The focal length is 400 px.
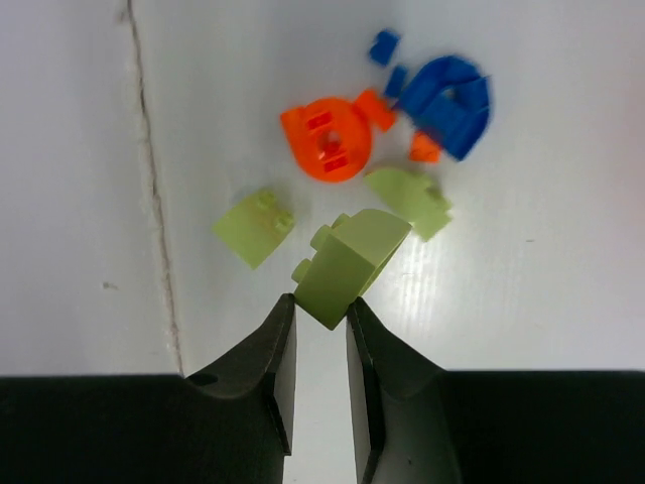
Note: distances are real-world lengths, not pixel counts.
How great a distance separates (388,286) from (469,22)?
15.2 centimetres

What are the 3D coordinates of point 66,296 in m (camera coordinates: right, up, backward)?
(-0.183, -0.035, -0.273)

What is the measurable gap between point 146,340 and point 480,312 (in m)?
0.226

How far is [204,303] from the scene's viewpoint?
10.61 inches

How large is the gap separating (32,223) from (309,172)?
0.188 m

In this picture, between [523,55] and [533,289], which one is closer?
[523,55]

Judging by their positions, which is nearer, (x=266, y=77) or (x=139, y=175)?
(x=266, y=77)

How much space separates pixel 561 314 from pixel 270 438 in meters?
0.232

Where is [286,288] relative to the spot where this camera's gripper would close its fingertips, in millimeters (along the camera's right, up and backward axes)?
(-25, -6, -110)

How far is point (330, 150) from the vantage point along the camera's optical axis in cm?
22.1

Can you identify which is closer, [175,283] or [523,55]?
[523,55]

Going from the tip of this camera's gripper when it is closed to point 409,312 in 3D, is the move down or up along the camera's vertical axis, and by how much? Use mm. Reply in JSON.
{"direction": "down", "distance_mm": 20}

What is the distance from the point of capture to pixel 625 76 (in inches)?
7.83

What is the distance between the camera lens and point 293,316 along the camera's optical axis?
12.4 centimetres

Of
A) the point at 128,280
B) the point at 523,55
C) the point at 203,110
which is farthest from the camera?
the point at 128,280

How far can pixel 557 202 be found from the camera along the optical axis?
8.73 inches

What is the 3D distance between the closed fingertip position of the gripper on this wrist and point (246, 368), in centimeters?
6.9

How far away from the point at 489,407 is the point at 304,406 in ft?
0.906

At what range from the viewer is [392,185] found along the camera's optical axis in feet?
0.663

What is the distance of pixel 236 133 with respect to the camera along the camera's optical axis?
231 millimetres

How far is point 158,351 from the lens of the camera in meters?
0.279

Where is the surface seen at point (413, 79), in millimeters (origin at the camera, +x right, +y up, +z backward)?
(42, 84, -199)

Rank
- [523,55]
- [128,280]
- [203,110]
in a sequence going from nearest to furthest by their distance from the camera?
[523,55] → [203,110] → [128,280]

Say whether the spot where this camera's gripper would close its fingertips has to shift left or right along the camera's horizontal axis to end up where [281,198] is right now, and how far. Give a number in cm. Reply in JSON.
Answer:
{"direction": "left", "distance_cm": 2.6}

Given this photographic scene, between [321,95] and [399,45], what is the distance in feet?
0.157

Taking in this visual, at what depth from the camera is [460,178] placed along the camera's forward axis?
0.224m

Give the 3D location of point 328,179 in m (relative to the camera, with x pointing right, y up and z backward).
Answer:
(-0.001, 0.038, -0.227)
